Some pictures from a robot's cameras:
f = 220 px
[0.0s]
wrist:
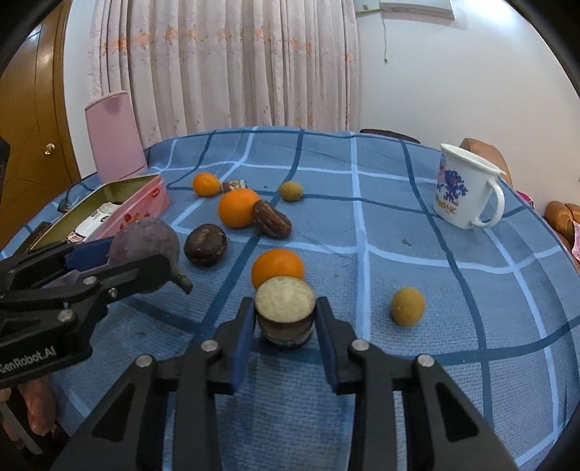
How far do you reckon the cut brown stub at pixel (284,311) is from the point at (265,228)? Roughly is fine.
Around 11 cm.
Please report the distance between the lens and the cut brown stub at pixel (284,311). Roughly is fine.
Depth: 11 cm.
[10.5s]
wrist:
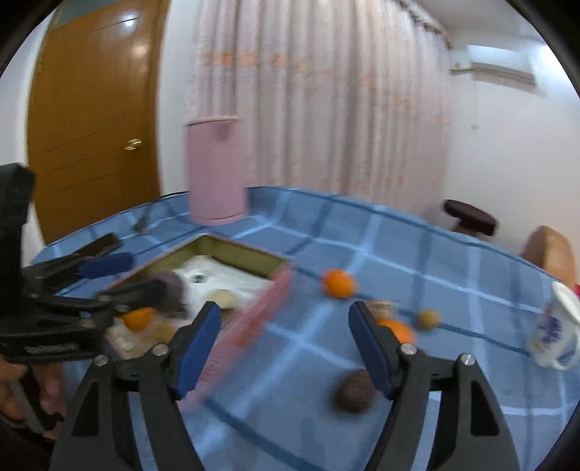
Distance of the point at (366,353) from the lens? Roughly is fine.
It's about 8 cm away.
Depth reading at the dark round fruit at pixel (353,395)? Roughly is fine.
About 13 cm from the camera.
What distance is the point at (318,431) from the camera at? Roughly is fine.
That's 12 cm.
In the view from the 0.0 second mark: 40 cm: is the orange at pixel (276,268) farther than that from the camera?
no
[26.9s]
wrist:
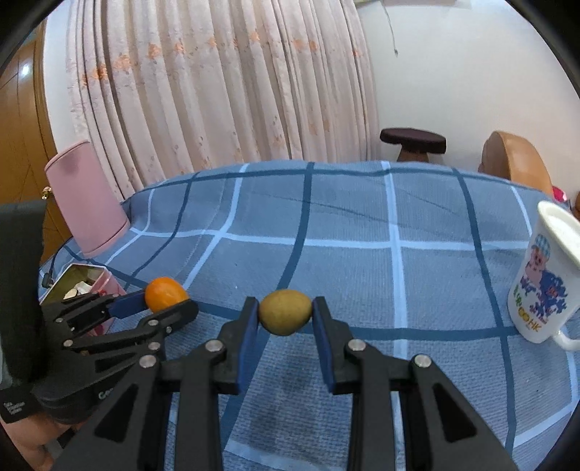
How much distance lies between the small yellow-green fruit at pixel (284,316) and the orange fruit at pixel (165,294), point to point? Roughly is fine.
Close to 10 cm.
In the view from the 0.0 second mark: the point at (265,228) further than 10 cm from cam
yes
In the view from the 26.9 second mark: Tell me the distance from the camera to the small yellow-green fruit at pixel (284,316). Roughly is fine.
Depth: 11 cm.
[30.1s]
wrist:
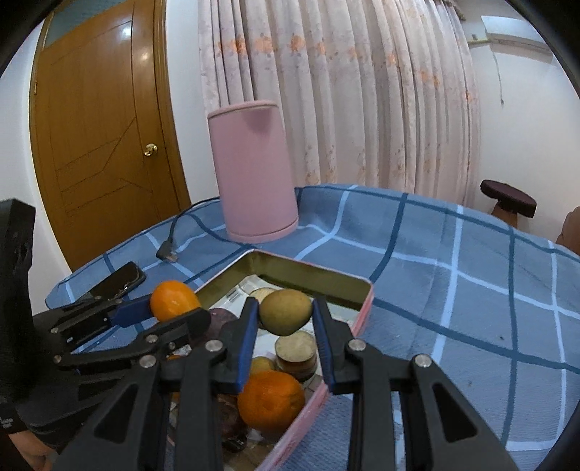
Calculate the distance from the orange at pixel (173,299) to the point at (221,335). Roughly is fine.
About 7 cm, straight-line.
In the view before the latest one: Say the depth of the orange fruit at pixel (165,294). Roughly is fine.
15 cm.
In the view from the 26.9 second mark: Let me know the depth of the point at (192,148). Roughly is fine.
The point at (192,148) sits about 100 cm away.
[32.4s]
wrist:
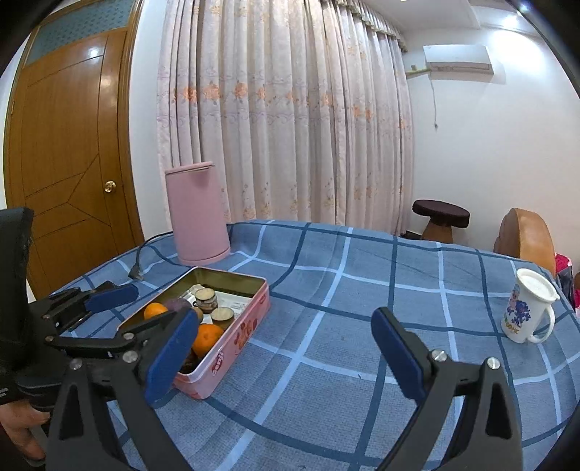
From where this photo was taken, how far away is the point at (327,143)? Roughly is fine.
Somewhere near 136 cm.
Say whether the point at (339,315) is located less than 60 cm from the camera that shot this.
yes
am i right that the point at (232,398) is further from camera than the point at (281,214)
no
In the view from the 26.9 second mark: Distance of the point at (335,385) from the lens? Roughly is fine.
Roughly 7 cm.
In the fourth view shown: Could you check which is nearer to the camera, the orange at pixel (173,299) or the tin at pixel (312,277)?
I'd say the orange.
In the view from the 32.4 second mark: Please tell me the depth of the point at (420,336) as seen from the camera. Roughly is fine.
The depth is 25 cm.
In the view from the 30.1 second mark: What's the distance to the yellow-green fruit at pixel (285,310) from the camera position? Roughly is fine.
The yellow-green fruit at pixel (285,310) sits about 11 cm away.
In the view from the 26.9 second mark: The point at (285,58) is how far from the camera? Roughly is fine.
Estimated at 106 cm.
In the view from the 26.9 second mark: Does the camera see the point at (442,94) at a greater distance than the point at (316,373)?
yes
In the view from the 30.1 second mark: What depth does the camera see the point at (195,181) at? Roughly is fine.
The depth is 97 cm.
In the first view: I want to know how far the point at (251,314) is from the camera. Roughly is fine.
Looks like 11 cm.
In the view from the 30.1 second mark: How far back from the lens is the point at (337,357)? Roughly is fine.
The camera is 7 cm from the point at (337,357).
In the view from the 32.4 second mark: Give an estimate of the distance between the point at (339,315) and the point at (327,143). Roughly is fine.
roughly 133 cm
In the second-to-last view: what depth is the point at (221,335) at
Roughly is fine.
9 cm.
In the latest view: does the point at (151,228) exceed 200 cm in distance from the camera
no
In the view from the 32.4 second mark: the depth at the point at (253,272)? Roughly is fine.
Close to 45 cm.
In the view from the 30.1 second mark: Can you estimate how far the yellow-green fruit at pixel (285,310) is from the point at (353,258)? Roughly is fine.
It's about 22 cm.
